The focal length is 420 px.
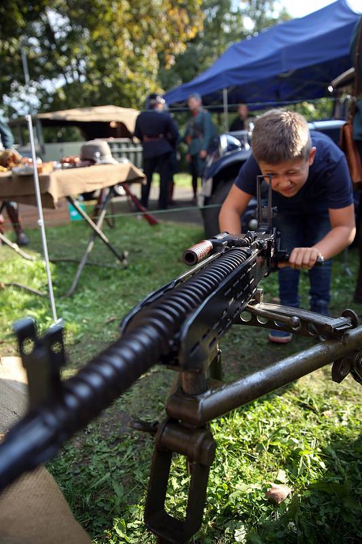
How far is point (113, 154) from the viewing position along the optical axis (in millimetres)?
11406

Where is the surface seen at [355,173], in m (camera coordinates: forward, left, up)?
(3.54, -1.46, 0.82)

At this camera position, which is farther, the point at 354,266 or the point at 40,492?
the point at 354,266

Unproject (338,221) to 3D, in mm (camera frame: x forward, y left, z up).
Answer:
(2408, -899, 289)

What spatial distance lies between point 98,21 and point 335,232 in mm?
16734

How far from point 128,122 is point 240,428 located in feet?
36.2

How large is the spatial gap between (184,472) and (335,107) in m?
5.74

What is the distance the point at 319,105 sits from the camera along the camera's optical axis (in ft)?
66.2

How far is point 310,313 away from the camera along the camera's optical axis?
5.66ft

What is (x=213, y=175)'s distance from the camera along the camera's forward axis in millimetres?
4688

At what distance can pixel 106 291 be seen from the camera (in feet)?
14.5

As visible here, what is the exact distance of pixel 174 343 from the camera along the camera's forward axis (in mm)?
987

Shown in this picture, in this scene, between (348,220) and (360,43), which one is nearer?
(348,220)

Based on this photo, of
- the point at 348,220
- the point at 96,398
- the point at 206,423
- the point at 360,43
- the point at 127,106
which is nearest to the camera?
the point at 96,398

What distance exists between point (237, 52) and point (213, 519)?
40.8 feet

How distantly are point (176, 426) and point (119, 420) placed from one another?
1317 millimetres

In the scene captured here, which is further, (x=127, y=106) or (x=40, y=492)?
(x=127, y=106)

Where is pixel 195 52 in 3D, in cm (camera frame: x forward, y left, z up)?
(2714, -96, 1409)

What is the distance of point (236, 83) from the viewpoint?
37.2ft

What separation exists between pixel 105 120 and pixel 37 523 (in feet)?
37.2

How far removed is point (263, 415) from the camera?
2299 mm

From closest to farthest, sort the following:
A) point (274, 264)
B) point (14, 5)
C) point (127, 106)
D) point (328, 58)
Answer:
1. point (274, 264)
2. point (328, 58)
3. point (14, 5)
4. point (127, 106)

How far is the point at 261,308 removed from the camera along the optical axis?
177 cm
